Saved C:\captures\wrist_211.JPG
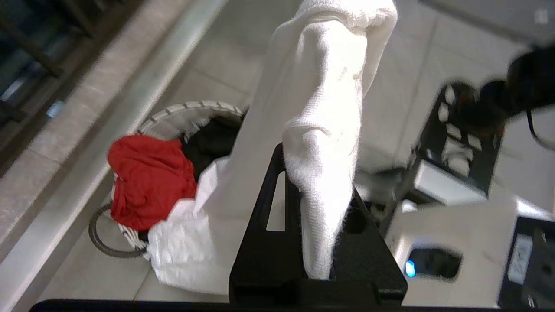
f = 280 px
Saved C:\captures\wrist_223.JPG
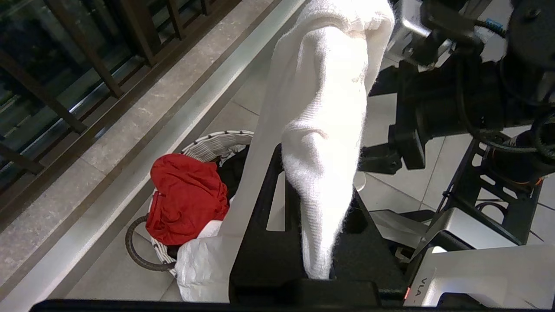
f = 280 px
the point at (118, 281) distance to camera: 85 centimetres
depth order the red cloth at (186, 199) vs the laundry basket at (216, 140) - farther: the laundry basket
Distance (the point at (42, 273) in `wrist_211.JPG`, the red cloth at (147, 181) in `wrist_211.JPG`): 51 centimetres
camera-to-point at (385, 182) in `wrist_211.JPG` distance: 75 centimetres
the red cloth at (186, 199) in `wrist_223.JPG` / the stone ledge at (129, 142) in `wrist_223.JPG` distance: 28 centimetres
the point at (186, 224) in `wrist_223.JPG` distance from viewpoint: 61 centimetres
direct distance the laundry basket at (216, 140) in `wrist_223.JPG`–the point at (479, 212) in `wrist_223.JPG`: 59 centimetres
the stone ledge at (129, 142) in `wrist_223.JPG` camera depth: 75 centimetres
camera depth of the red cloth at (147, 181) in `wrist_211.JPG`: 57 centimetres
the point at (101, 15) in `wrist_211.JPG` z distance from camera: 73 centimetres
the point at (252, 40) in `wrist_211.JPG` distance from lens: 114 centimetres
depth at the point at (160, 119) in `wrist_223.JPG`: 79 centimetres
